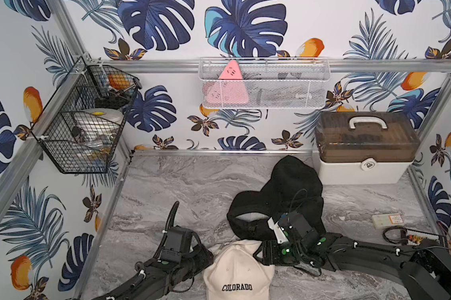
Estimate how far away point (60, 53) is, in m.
0.85
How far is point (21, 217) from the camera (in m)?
0.70
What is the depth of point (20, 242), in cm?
69.9
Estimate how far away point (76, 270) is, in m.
0.94
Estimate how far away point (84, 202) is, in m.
0.98
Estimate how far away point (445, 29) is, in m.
0.87
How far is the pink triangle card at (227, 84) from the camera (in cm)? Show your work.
True size ≈ 11.6 cm
Edge pixels: (227, 64), (227, 103)
Apparent size = 103 - 64 = 39 px
Focal length ≈ 300 px
Depth = focal length · true size / apparent size = 300 · 11.6 / 39 = 89.2 cm
